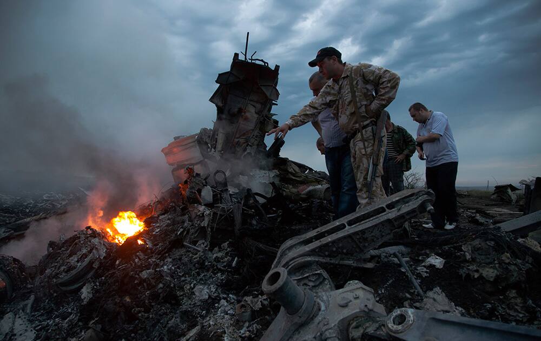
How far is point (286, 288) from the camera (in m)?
1.41
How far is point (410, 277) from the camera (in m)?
2.16
